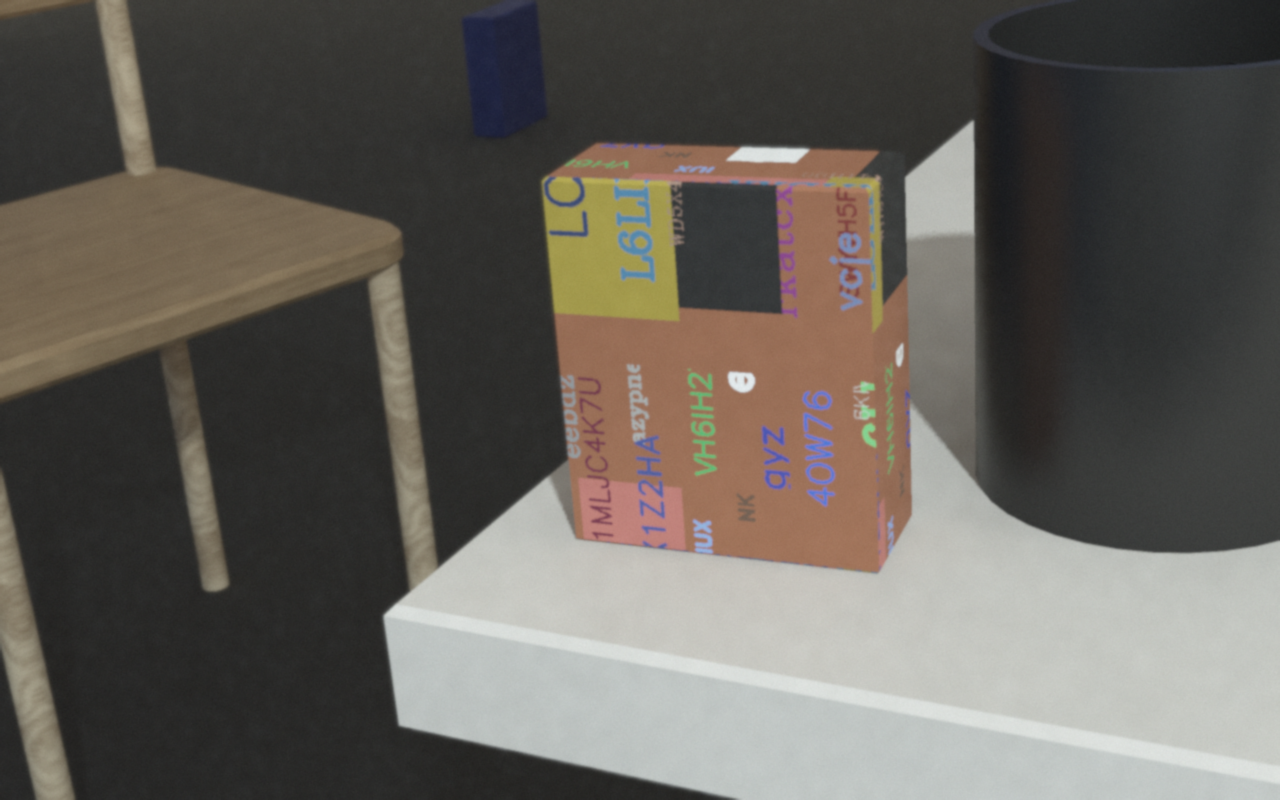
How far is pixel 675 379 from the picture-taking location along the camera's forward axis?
0.374 m

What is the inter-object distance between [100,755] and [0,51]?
12.562ft

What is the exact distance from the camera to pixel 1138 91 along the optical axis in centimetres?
34.0

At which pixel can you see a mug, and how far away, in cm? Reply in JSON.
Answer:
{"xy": [1130, 271], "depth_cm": 35.4}

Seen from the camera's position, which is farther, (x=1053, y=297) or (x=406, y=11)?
(x=406, y=11)

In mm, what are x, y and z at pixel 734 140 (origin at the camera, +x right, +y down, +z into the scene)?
(183, -504, 3597)

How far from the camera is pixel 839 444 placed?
0.365 meters

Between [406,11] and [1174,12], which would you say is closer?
[1174,12]

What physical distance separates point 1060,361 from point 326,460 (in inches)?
77.97

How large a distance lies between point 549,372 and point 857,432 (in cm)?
215.8

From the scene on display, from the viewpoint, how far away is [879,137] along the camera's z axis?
3537 millimetres

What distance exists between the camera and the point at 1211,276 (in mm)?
350

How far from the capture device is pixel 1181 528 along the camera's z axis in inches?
14.60

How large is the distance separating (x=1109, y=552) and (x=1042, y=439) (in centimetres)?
2.6

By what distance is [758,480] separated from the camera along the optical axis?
375 mm

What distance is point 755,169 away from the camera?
14.23 inches

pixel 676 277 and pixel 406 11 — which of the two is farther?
pixel 406 11

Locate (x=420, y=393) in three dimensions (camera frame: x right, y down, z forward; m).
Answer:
(-0.293, -0.009, 2.477)
